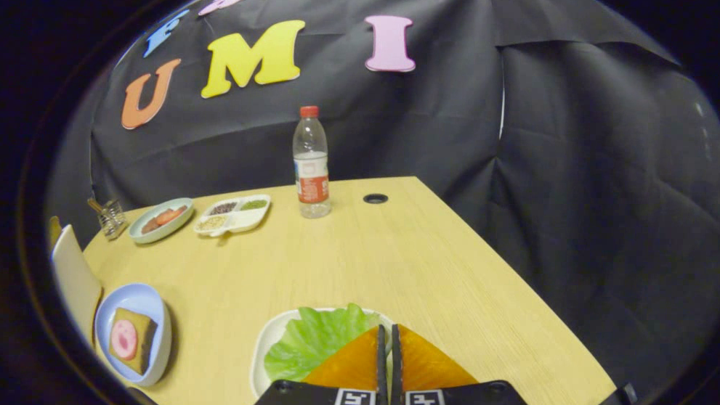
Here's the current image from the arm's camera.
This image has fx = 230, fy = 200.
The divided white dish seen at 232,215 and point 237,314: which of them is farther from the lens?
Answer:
the divided white dish seen at 232,215
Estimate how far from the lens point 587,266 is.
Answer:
~14.6 inches
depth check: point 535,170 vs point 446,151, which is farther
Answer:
point 446,151
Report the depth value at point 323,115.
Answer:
~27.1 inches
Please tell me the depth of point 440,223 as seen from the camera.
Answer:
~16.0 inches
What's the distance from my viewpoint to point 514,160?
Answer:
~25.1 inches
